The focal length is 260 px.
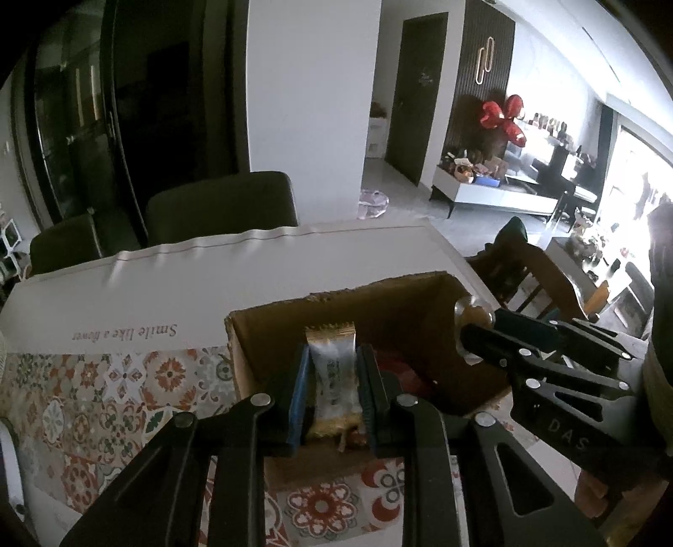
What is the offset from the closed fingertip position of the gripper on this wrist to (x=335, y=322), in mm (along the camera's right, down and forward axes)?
(2, 1, 123)

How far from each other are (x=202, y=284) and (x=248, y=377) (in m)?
0.275

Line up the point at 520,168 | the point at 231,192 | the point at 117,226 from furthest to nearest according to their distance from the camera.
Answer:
the point at 520,168, the point at 117,226, the point at 231,192

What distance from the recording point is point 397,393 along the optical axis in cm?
8.8

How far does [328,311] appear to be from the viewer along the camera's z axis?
238 mm

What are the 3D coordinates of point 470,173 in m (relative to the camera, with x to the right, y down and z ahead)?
(1.167, -0.964, 1.830)

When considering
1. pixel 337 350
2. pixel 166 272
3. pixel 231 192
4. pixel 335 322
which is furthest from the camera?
pixel 231 192

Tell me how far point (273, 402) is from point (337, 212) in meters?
1.464

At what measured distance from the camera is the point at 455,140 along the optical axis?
1.976 metres

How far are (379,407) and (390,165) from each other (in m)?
3.512

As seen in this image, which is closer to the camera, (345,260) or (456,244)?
(345,260)

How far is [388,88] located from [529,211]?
7.781 ft

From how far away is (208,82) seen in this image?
2.772 feet

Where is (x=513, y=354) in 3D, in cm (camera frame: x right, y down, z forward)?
(9.0, 3.4, 10.3)

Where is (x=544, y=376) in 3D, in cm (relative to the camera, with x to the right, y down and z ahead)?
(9.4, 4.0, 8.1)

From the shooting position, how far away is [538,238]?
2.280 metres

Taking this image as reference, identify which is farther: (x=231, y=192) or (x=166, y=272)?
(x=231, y=192)

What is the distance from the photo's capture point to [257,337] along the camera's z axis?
231 millimetres

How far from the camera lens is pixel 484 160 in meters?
2.041

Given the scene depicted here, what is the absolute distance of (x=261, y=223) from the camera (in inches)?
22.54

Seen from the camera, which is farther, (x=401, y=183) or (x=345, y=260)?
(x=401, y=183)

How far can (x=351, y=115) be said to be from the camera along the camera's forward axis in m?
1.054

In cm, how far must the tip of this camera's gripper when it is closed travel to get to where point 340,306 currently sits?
11.1

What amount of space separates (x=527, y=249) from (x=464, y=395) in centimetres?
47.9

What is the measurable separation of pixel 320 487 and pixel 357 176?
138.0 centimetres

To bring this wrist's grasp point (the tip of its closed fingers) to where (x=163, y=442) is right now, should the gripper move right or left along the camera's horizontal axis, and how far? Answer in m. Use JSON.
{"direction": "left", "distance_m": 0.050}

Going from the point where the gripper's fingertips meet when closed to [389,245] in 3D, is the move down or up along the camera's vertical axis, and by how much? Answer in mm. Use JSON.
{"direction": "up", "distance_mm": 121}
